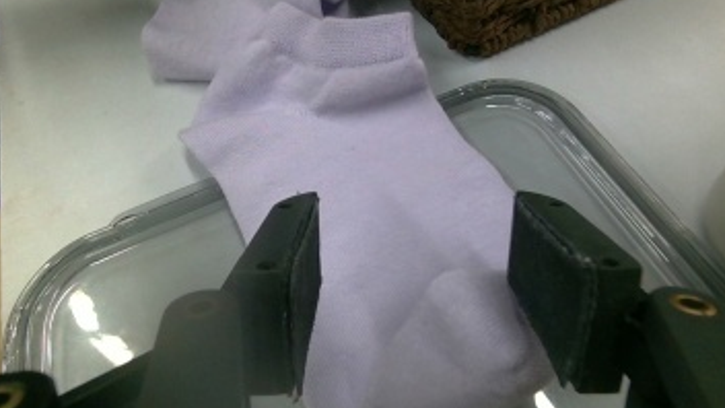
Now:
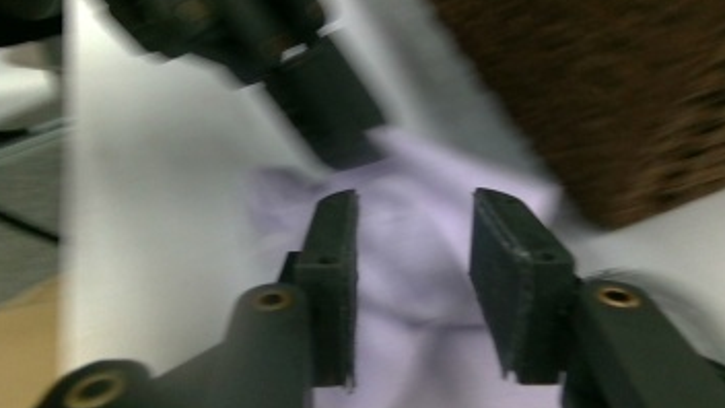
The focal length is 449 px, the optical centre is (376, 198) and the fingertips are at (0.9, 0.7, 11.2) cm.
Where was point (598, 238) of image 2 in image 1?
[474, 66]
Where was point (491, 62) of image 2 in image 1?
out of view
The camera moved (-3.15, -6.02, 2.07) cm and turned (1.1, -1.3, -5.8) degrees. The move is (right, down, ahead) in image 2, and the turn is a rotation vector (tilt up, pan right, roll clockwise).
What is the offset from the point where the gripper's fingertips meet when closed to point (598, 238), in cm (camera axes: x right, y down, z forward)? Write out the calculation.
Match in image 1: (474, 66)
Lens distortion: small
With the camera's turn undone = (474, 66) rotated by (-1.1, 1.3, 5.8) degrees = (497, 86)
Disparity in y = 86 - 238 = -152 px
Pixels from centre = 86 - 198 = -112 px
Depth = (focal length × move down - pixels from centre × move ahead) / disparity = (449 × (-6.02) - (-112) × 2.07) / (-152) = (-2702.98 - (-231.84)) / (-152) = -2471.14 / (-152) = 16.3 cm
Right of the camera = (x - centre x) × depth / focal length = (598 - 376) × 16.3 / 449 = 8.1 cm
Down from the camera = (y - centre y) × depth / focal length = (238 - 198) × 16.3 / 449 = 1.5 cm
From the fingertips = (right, down, depth) - fingertips = (8.1, 1.5, 16.3) - (0.9, 0.7, 11.2) = (7.2, 0.8, 5.1) cm
If I closed now, would that point be between the fingertips? no
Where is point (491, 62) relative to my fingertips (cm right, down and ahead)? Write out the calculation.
Match in image 1: out of view, so can't triangulate
Estimated depth ≈ 19.0 cm
Right of the camera = (x - centre x) × depth / focal length = (491 - 376) × 19.0 / 449 = 4.9 cm
Down from the camera = (y - centre y) × depth / focal length = (62 - 198) × 19.0 / 449 = -5.8 cm
From the fingertips = (right, down, depth) - fingertips = (4.9, -5.8, 19.0) - (0.9, 0.7, 11.2) = (4.0, -6.5, 7.8) cm
If I closed now, would that point be between the fingertips? no
